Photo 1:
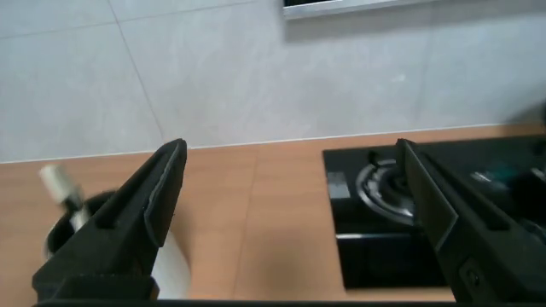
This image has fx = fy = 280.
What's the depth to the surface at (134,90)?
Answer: Its depth is about 82.5 centimeters.
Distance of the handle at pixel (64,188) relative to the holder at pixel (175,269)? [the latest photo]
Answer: Around 21.4 centimeters.
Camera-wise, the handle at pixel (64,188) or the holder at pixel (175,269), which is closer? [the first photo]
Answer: The handle, it seems.
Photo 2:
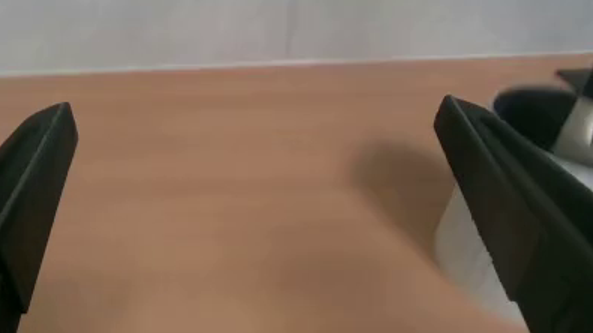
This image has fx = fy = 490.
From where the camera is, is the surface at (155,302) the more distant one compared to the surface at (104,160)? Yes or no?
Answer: no
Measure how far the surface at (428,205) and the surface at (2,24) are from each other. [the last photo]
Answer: Roughly 74.9 centimeters.
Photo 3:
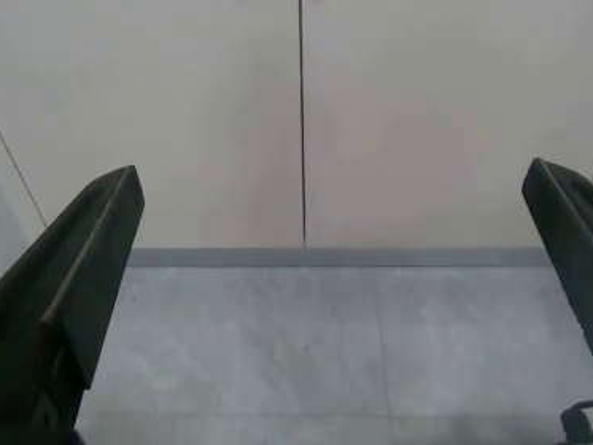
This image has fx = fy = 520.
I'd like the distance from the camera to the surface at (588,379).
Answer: That's 82.0 centimeters.
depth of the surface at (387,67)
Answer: 60.8 centimeters, roughly.
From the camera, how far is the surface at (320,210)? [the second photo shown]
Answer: Its depth is about 63.1 centimeters.
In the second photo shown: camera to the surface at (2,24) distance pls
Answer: Its depth is about 77.3 centimeters.
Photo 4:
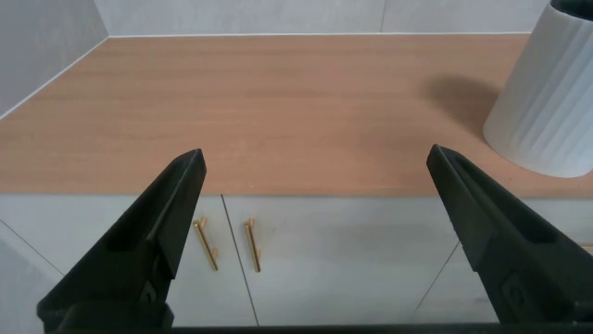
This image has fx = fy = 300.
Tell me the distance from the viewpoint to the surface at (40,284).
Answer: Maybe 64.3 centimeters.
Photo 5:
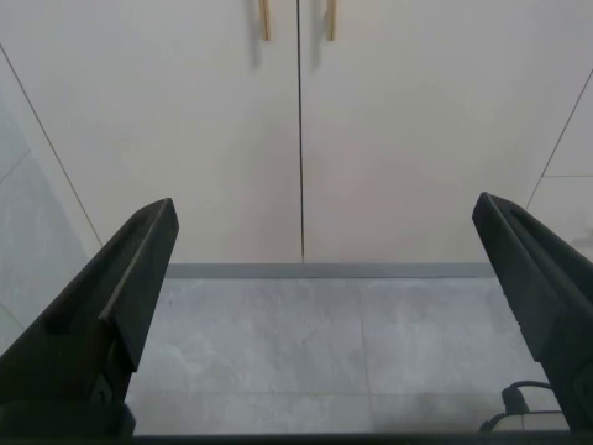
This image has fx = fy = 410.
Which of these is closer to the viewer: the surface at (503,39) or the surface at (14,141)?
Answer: The surface at (503,39) is nearer.
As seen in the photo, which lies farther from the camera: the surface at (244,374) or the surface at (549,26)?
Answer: Probably the surface at (244,374).
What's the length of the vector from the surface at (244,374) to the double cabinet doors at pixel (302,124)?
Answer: ~51.3 centimeters
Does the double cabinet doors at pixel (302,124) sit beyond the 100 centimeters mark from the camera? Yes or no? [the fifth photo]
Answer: no
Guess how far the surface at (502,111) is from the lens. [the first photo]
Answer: 79.1 centimeters from the camera.
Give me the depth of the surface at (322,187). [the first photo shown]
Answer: Close to 65.9 centimeters.
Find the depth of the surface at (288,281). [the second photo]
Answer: That's 54.3 centimeters.
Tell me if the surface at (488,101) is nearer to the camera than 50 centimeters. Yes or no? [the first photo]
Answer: no
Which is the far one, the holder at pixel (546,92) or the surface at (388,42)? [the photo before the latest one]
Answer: It's the surface at (388,42).
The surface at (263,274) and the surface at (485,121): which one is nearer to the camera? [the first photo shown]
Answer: It's the surface at (263,274).
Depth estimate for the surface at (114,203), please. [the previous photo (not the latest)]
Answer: It's about 44.6 centimeters away.
